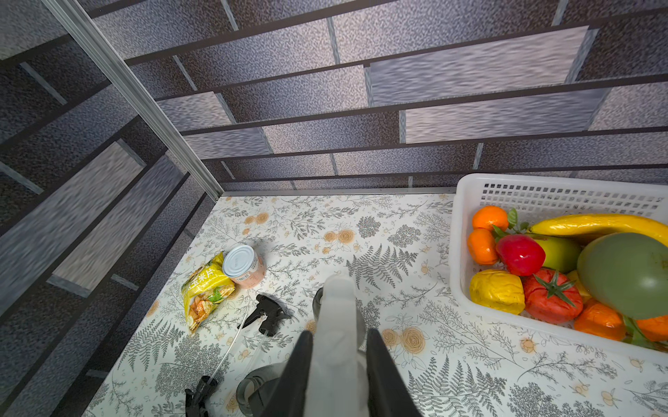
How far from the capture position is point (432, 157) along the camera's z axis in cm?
57.3

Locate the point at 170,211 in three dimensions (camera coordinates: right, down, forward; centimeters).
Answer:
(-48.2, 0.4, 67.4)

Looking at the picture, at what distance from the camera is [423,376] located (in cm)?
37.2

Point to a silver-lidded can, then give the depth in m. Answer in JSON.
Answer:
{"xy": [244, 267], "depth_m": 0.504}

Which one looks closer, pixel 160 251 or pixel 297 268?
pixel 297 268

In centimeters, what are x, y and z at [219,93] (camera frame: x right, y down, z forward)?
(-27.9, -25.9, 55.3)

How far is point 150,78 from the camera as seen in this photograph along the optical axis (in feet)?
1.824

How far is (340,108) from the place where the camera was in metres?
0.529

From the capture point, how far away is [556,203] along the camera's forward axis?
430 mm

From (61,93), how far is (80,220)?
235mm

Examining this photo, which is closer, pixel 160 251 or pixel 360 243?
pixel 360 243

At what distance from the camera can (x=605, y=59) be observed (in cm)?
38.0

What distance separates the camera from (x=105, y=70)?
52.1 cm

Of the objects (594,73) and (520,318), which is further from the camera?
(594,73)

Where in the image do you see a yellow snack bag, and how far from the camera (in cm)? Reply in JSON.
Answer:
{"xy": [205, 292], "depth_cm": 50.7}

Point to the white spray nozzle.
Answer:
(335, 307)

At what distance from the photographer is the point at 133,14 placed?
46.0cm

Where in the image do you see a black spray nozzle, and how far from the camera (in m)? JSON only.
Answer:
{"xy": [269, 313], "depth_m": 0.470}

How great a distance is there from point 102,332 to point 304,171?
0.588m

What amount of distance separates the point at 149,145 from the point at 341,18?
0.568 m

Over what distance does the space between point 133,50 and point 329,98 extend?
445 millimetres
